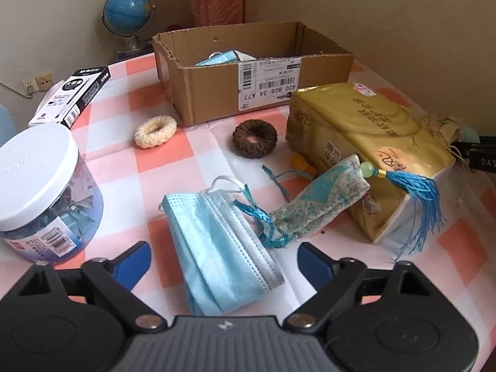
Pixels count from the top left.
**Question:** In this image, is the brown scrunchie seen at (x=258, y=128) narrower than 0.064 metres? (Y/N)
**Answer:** Y.

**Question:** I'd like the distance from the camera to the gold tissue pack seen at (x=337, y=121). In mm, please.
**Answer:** ~176 millimetres.

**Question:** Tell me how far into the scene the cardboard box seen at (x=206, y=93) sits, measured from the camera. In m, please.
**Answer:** ~0.240 metres.

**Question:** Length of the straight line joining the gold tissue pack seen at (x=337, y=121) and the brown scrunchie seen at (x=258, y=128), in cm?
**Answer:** ~8.8 centimetres.

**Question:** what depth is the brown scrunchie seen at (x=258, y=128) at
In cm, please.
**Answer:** ~24.8 centimetres.

